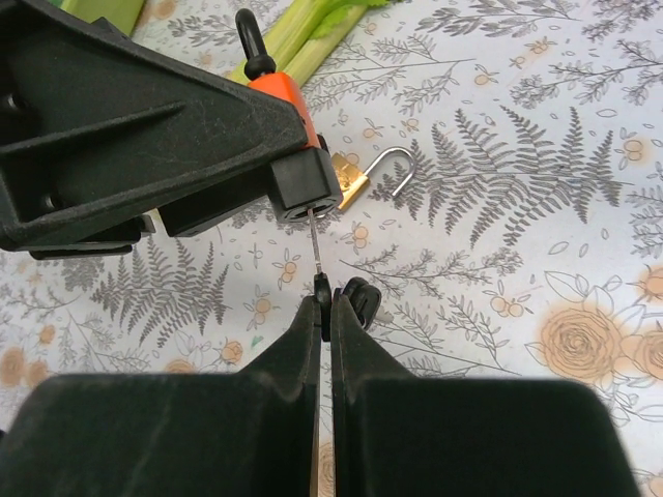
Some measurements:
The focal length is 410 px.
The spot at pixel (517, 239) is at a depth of 0.257 m.
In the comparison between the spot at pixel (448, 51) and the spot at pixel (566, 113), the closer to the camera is the spot at pixel (566, 113).
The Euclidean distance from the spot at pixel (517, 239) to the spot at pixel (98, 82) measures 0.236 m.
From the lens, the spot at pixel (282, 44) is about 0.326 m away.
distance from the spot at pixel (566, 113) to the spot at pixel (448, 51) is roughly 0.098 m
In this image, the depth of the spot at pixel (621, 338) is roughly 0.226 m.
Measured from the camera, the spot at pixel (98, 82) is 0.115 m away.
